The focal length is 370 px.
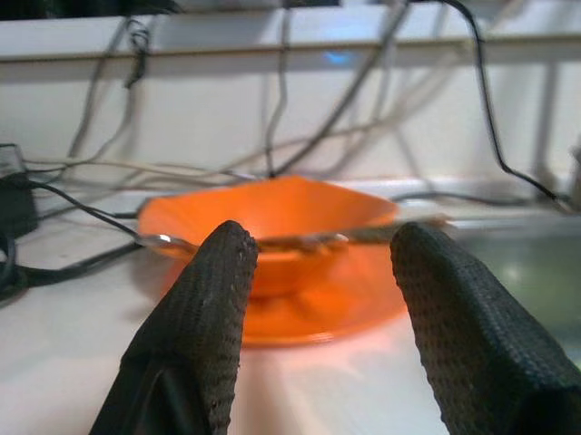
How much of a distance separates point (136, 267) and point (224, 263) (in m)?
0.293

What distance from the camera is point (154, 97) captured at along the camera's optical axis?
0.457 metres

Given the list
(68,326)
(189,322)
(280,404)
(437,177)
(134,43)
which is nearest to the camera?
(189,322)

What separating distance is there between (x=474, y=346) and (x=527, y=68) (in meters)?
0.511

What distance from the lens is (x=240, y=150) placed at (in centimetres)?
47.2

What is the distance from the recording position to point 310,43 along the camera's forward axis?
412 mm

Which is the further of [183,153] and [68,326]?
[183,153]

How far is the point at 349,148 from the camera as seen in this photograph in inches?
18.93

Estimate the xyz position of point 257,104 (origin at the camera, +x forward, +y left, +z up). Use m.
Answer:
(0.456, 0.044, 0.140)

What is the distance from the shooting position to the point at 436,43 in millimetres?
419

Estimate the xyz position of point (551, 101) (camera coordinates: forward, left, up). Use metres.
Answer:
(0.465, -0.329, 0.148)

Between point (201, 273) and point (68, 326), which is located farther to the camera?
point (68, 326)

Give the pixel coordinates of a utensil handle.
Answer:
[299,240]

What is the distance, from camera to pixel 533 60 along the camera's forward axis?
44.8 centimetres

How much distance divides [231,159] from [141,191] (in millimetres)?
128

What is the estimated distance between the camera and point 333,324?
0.232m

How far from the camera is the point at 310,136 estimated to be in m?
0.469

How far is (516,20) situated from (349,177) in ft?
0.840
